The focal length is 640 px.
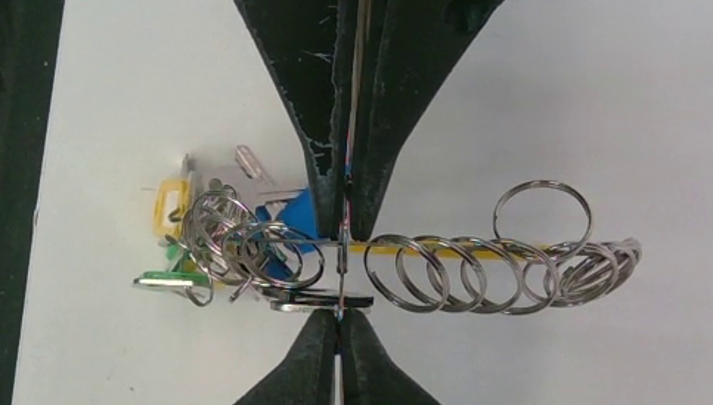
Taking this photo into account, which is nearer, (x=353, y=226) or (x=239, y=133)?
(x=353, y=226)

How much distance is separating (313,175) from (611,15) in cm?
26.7

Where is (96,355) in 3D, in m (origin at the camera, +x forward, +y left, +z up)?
(0.246, 0.104, -0.061)

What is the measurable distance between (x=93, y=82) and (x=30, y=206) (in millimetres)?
55

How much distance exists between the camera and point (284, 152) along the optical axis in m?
0.28

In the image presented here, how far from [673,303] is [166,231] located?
27.5 cm

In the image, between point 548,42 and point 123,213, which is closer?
point 123,213

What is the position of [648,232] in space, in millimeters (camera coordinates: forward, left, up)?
(347, -159, -17)

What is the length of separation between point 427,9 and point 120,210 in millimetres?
190

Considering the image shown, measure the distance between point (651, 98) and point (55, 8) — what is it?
0.972ft

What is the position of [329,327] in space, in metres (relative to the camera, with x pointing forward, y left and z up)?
(0.129, 0.006, -0.026)

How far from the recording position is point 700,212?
36.1 centimetres

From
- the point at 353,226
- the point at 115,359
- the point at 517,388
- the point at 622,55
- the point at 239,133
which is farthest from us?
the point at 622,55

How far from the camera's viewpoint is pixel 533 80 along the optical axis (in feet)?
1.06

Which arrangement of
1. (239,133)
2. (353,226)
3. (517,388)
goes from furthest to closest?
(517,388)
(239,133)
(353,226)

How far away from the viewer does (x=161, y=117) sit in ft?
0.85

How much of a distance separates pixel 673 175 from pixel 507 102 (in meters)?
0.11

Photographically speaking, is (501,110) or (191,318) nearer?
(191,318)

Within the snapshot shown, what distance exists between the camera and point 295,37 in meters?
0.10

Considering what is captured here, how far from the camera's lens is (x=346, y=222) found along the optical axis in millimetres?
148

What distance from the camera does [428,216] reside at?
301 mm

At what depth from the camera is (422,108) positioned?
0.12 m

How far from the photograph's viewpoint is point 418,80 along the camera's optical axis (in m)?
0.11
